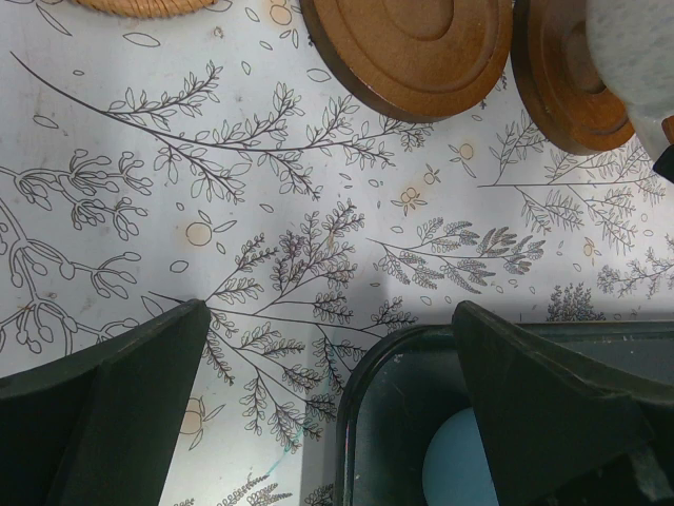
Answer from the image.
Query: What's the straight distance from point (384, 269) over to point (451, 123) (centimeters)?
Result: 8.0 cm.
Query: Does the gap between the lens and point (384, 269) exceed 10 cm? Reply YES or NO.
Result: YES.
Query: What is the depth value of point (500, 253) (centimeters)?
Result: 21.4 cm.
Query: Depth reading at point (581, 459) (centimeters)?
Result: 7.4 cm.
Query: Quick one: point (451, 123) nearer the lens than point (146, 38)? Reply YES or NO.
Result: NO.
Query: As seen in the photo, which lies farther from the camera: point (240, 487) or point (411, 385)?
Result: Point (411, 385).
